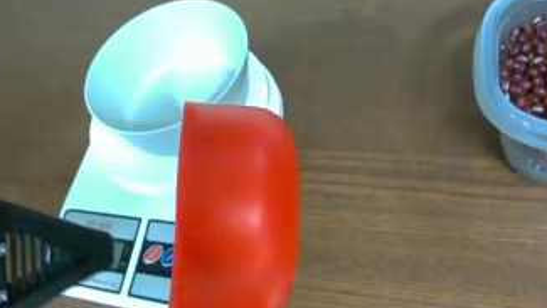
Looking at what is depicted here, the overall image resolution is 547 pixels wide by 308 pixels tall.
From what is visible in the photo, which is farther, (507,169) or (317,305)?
(507,169)

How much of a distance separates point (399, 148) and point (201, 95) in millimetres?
145

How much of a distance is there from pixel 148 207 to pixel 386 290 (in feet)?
0.547

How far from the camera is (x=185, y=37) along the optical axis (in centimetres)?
41.3

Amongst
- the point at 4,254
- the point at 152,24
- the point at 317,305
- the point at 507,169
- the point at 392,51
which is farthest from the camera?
the point at 392,51

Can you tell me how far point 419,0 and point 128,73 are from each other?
238 millimetres

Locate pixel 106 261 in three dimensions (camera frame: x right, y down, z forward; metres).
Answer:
(-0.085, 0.055, 0.268)

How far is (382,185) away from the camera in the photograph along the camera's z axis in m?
0.377

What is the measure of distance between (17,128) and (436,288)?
39.3 cm

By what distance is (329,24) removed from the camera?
0.474 metres

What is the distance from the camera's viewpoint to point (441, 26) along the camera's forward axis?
443 millimetres

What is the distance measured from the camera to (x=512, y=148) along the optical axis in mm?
336

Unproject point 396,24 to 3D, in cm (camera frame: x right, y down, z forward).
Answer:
(9.3, -10.1, 45.5)

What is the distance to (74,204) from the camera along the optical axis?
15.78 inches

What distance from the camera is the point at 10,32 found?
1.950 ft

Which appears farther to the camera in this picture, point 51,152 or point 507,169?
point 51,152

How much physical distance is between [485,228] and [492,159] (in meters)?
0.049

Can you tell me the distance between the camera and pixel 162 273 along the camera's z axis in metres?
0.356

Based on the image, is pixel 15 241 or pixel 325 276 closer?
pixel 15 241

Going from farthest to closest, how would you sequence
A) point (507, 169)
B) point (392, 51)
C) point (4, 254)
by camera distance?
point (392, 51)
point (507, 169)
point (4, 254)

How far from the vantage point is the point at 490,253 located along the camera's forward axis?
1.105ft

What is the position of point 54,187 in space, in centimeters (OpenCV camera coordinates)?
(-18.7, 2.9, 44.5)

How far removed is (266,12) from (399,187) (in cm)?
21.5
